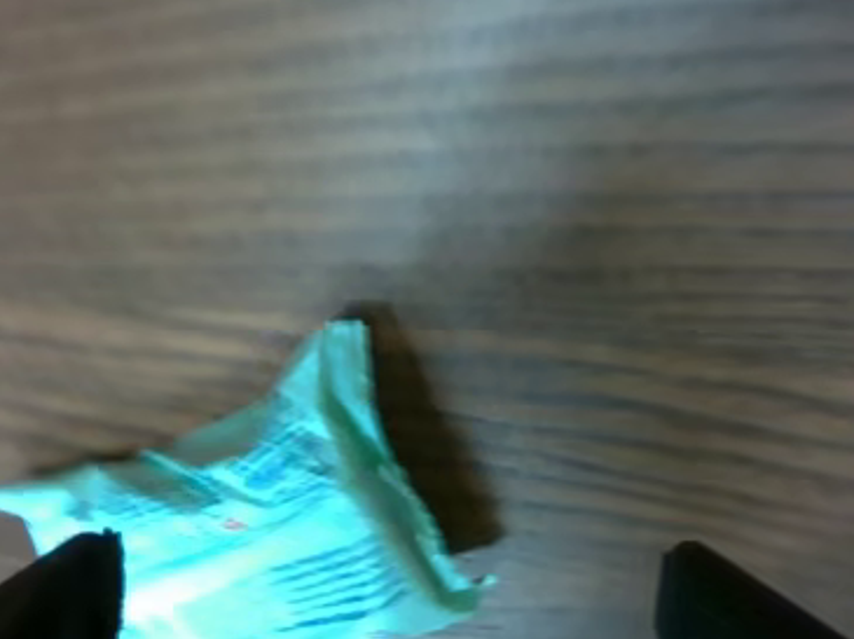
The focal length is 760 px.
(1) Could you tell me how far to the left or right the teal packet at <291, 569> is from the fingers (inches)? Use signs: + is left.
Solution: 0.9
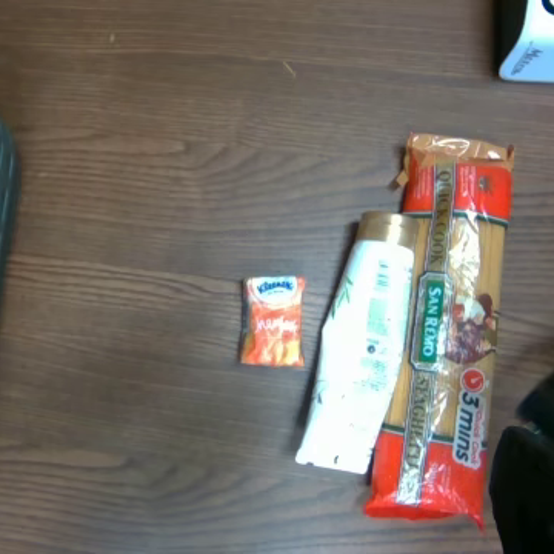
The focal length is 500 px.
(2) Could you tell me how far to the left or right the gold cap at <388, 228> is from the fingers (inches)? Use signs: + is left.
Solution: -5.3
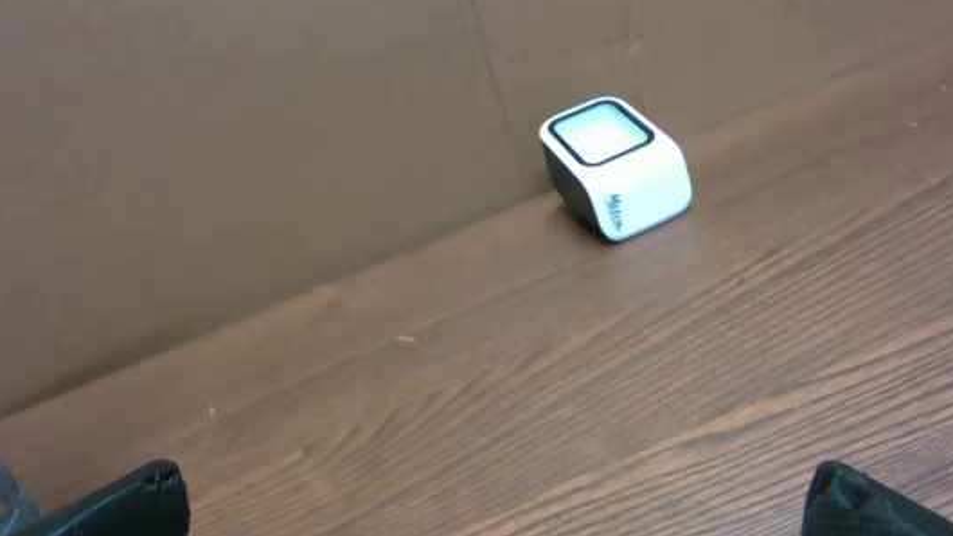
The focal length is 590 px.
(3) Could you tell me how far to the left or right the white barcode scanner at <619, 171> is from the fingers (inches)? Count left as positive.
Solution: -4.2
